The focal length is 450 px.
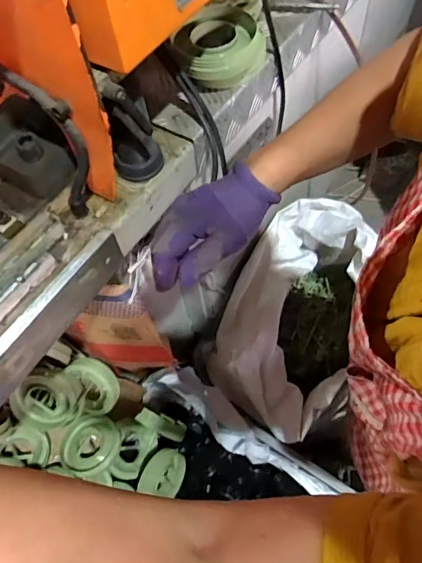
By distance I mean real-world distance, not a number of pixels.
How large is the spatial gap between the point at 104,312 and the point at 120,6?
0.510 meters

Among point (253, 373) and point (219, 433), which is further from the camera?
point (219, 433)

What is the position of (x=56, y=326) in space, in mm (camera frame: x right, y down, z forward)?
(-195, 56, 568)

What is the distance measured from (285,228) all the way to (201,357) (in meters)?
0.426

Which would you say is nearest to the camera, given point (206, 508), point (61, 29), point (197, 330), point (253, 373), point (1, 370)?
point (206, 508)

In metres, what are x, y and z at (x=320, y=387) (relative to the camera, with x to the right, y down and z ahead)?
(0.246, 0.236, 1.008)

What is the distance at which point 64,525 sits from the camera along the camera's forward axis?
190mm

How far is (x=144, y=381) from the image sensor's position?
1.119m

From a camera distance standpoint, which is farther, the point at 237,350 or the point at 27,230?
the point at 237,350

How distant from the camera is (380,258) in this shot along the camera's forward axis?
312 millimetres

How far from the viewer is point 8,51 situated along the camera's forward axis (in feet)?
1.547

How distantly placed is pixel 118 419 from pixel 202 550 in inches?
34.94

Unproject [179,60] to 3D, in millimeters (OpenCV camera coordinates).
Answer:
(-44, -310, 633)

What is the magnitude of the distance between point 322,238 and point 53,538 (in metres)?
1.016

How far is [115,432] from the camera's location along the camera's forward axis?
3.337 feet

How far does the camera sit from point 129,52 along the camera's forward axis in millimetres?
458

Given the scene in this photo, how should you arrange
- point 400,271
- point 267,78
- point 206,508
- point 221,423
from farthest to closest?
point 221,423
point 267,78
point 400,271
point 206,508

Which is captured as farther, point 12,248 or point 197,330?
point 197,330

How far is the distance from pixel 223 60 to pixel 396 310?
48.5cm

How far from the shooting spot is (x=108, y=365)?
1011 millimetres

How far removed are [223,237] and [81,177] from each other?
254 millimetres

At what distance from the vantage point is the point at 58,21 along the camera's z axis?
1.258 feet

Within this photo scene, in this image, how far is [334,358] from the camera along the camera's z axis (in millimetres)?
1101
